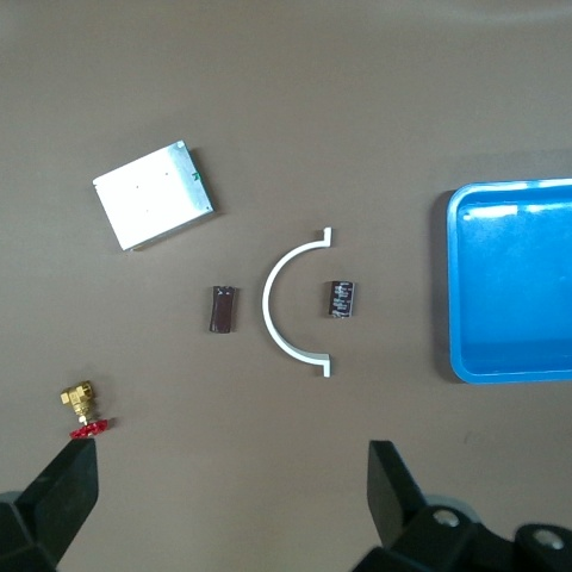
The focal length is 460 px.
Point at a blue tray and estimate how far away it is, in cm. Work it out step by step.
Pixel: (545, 250)
Opposite edges: (541, 180), (547, 379)
Size in the image = √((547 − 541)² + (379 − 180)²) = 199 px
Real size ≈ 25.9 cm
Depth = focal length × real size / size in the image = 460 × 25.9 / 199 = 59.9 cm
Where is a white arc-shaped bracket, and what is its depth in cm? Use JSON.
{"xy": [311, 358], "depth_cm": 62.0}
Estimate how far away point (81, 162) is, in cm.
63.4
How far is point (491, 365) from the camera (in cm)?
62.4
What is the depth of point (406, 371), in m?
0.643
